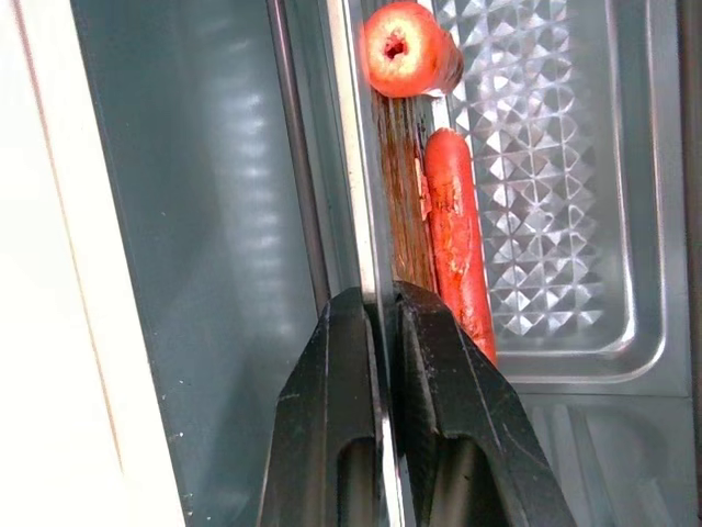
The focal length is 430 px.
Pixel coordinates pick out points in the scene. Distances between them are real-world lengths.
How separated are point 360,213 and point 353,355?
0.090 feet

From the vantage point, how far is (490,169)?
0.249 metres

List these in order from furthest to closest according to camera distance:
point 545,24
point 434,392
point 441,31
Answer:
point 545,24 → point 441,31 → point 434,392

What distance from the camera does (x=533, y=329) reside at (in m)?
0.260

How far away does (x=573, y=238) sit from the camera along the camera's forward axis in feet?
0.804

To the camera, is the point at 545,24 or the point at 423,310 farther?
the point at 545,24

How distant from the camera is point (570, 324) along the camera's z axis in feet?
0.831

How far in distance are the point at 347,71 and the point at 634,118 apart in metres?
0.203

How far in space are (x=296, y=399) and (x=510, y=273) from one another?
0.224m

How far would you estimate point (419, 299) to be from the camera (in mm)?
81

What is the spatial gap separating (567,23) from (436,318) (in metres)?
0.223

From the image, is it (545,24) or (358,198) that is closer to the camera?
(358,198)

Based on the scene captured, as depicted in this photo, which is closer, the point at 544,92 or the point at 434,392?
the point at 434,392

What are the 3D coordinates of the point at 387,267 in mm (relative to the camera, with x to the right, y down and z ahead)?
(8, 1, 82)

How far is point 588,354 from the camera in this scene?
9.87 inches

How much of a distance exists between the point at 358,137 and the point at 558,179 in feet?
0.652

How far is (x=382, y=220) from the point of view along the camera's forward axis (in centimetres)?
8.2

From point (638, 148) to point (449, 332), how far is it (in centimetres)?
21.2

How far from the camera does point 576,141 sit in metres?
0.233

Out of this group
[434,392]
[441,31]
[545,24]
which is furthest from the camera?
[545,24]

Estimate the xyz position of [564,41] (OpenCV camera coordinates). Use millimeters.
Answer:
(117, -118, 228)

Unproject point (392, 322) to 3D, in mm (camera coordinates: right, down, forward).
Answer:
(9, 11, 81)

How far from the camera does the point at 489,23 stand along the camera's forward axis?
0.797ft
